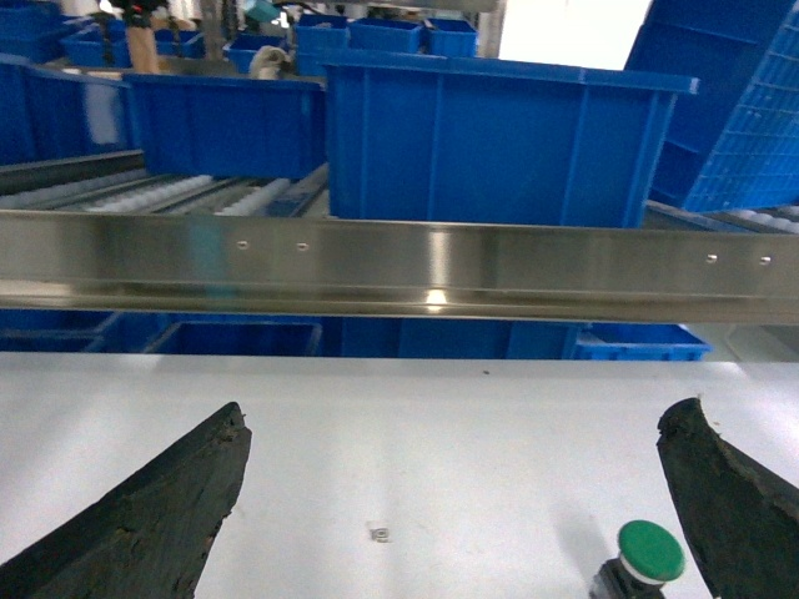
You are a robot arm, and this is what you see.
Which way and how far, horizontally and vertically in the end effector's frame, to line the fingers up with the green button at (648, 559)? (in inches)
The alignment correction needed for the green button at (648, 559) in the gripper's own frame is 5.1 in to the right and 8.0 in down.
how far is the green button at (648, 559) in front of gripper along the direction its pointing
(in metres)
Estimated 0.107 m.
